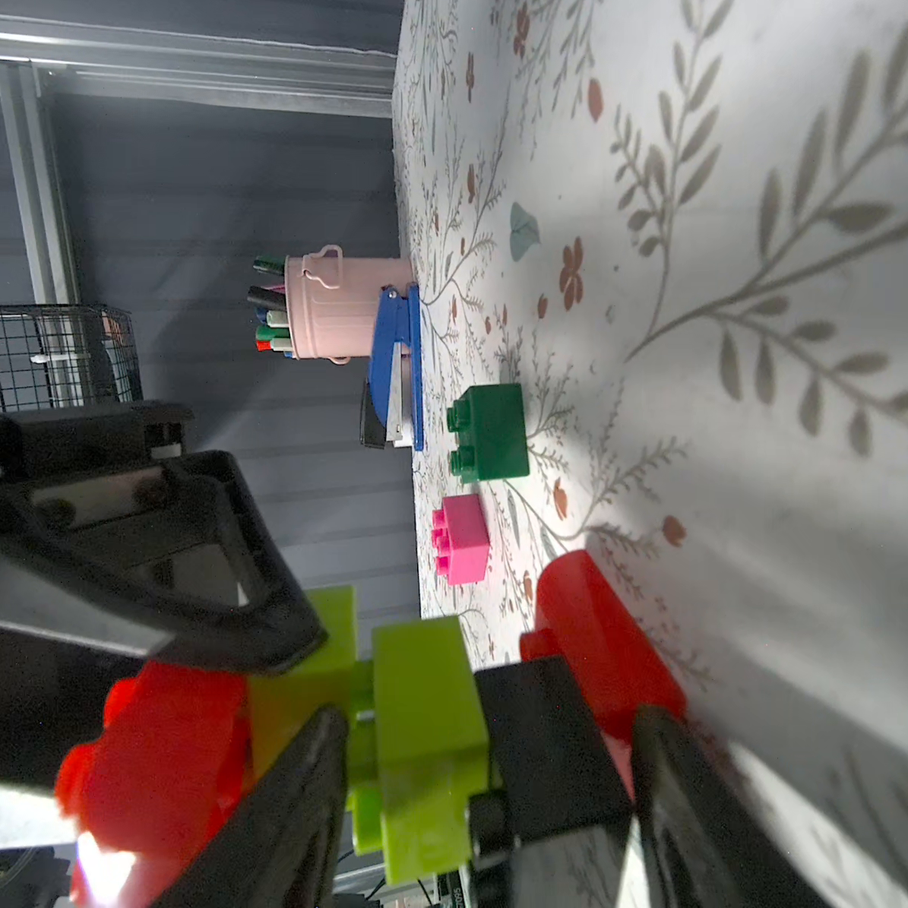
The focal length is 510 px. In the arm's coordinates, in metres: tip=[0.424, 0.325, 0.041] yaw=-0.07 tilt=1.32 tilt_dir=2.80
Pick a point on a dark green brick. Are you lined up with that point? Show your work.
Dark green brick: at (488, 431)
Going straight down, the gripper lands at: (501, 734)
Error right in the picture ≈ -0.092 m
Error up in the picture ≈ 0.037 m
Picture right, in the arm's axes = (cos(yaw), sin(yaw)) = (cos(-0.07), sin(-0.07)) = (0.998, -0.070)
Picture up, in the arm's axes = (-sin(yaw), cos(yaw)) = (0.070, 0.998)
Move = error right × picture right + error up × picture up = -0.092 × (0.998, -0.070) + 0.037 × (0.070, 0.998) = (-0.089, 0.043) m
New position = tip + move = (0.424, 0.325) + (-0.089, 0.043) = (0.335, 0.368) m
Length of the move = √((-0.089)² + 0.043²) = 0.099 m
Lined up (within 0.02 m)? 0.099 ≥ 0.02, so no
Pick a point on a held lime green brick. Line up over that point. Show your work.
Held lime green brick: at (334, 623)
Going straight down, the gripper lands at: (501, 734)
Error right in the picture ≈ -0.026 m
Error up in the picture ≈ 0.011 m
Picture right, in the arm's axes = (cos(yaw), sin(yaw)) = (cos(-0.07), sin(-0.07)) = (0.998, -0.070)
Picture up, in the arm's axes = (-sin(yaw), cos(yaw)) = (0.070, 0.998)
Move = error right × picture right + error up × picture up = -0.026 × (0.998, -0.070) + 0.011 × (0.070, 0.998) = (-0.025, 0.013) m
New position = tip + move = (0.424, 0.325) + (-0.025, 0.013) = (0.399, 0.338) m
Length of the move = √((-0.025)² + 0.013²) = 0.028 m
Lined up before moving (within 0.02 m)? 0.028 ≥ 0.02, so no
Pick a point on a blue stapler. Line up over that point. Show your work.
Blue stapler: at (396, 375)
Going straight down, the gripper lands at: (501, 734)
Error right in the picture ≈ -0.391 m
Error up in the picture ≈ 0.031 m
Picture right, in the arm's axes = (cos(yaw), sin(yaw)) = (cos(-0.07), sin(-0.07)) = (0.998, -0.070)
Picture up, in the arm's axes = (-sin(yaw), cos(yaw)) = (0.070, 0.998)
Move = error right × picture right + error up × picture up = -0.391 × (0.998, -0.070) + 0.031 × (0.070, 0.998) = (-0.388, 0.058) m
New position = tip + move = (0.424, 0.325) + (-0.388, 0.058) = (0.036, 0.383) m
Length of the move = √((-0.388)² + 0.058²) = 0.392 m
Lined up before moving (within 0.02 m)? 0.392 ≥ 0.02, so no
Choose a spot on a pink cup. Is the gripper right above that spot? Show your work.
Pink cup: at (343, 307)
Going straight down, the gripper lands at: (501, 734)
Error right in the picture ≈ -0.424 m
Error up in the picture ≈ 0.087 m
Picture right, in the arm's axes = (cos(yaw), sin(yaw)) = (cos(-0.07), sin(-0.07)) = (0.998, -0.070)
Picture up, in the arm's axes = (-sin(yaw), cos(yaw)) = (0.070, 0.998)
Move = error right × picture right + error up × picture up = -0.424 × (0.998, -0.070) + 0.087 × (0.070, 0.998) = (-0.417, 0.117) m
New position = tip + move = (0.424, 0.325) + (-0.417, 0.117) = (0.007, 0.442) m
Length of the move = √((-0.417)² + 0.117²) = 0.433 m
Lined up (within 0.02 m)? 0.433 ≥ 0.02, so no
